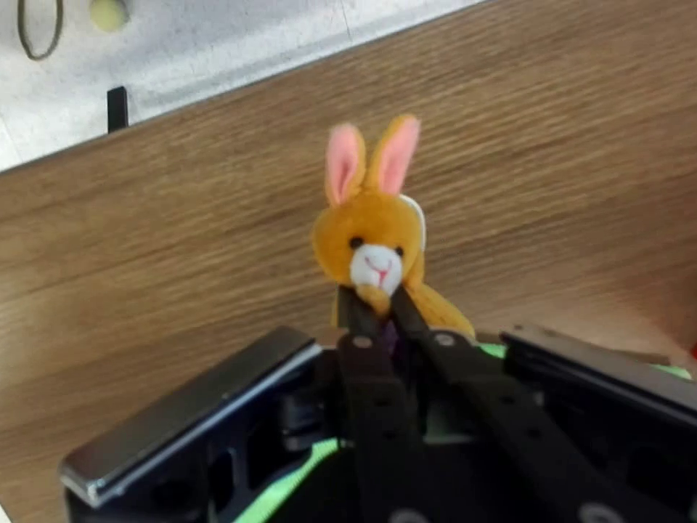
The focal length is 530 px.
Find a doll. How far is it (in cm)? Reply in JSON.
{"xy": [367, 233], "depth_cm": 16.6}
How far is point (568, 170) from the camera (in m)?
0.277
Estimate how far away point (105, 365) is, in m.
0.303
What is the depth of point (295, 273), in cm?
28.9
